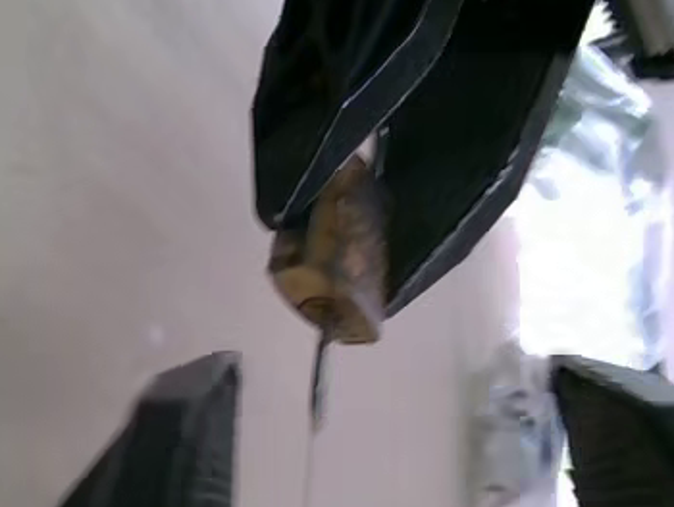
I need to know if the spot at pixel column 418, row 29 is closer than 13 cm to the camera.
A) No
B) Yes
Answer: B
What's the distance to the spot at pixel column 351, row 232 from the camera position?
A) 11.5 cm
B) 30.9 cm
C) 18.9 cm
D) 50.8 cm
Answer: A
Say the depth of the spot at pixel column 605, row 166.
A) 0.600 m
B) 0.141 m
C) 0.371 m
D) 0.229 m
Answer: A
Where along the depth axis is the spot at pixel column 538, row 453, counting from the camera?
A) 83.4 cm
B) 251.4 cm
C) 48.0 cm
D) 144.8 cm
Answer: C
